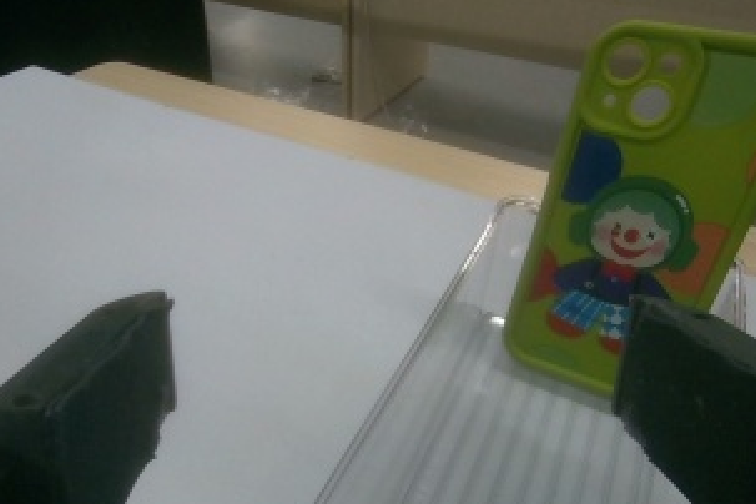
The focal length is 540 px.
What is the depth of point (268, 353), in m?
0.280
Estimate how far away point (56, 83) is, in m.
0.543
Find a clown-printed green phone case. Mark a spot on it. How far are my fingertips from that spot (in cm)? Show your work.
Where the fingertips would meet: at (387, 324), depth ~ 11.2 cm
Clown-printed green phone case: at (669, 195), depth ~ 21.2 cm
Ahead = object depth - fingertip depth = 21.2 - 11.2 = 10.0 cm
Right of the fingertips ~ 12.0 cm
Down from the fingertips ~ -4.3 cm
Distance = sqrt(ahead**2 + right**2 + down**2) = sqrt(10.0**2 + 12.0**2 + (-4.3)**2) = 16.2 cm
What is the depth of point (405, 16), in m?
1.643
